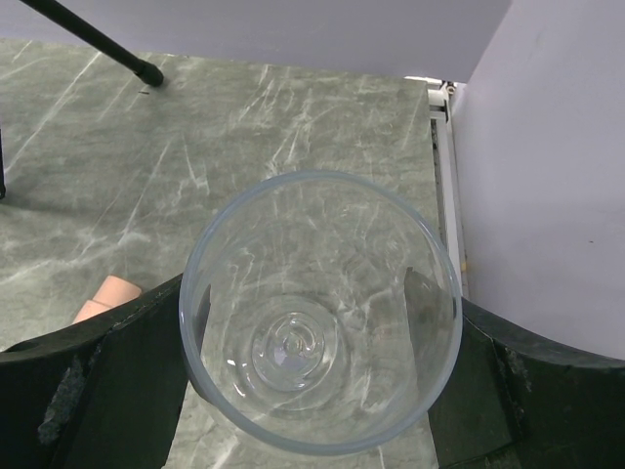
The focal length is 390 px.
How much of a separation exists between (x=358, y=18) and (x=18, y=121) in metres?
0.315

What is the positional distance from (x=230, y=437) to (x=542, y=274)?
230 mm

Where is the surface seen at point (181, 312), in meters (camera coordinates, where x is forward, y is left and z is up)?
(0.121, 0.044, -0.025)

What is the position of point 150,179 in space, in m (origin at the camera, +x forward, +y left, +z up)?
(0.323, 0.143, 0.045)

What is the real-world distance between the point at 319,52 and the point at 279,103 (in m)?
0.065

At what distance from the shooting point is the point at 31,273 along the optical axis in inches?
11.19

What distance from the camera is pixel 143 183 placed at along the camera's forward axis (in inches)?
12.65

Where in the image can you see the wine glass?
[293,244]

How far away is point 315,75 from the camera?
0.385 m

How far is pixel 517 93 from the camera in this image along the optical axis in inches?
11.64

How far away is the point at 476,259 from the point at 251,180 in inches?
8.14

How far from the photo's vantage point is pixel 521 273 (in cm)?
26.9

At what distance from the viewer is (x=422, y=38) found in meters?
0.356

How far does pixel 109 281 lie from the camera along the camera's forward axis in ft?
0.859

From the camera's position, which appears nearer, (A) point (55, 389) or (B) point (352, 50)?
(A) point (55, 389)

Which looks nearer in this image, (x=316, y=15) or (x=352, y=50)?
(x=316, y=15)

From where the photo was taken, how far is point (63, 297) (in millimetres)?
279

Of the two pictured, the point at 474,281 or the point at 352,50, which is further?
the point at 352,50
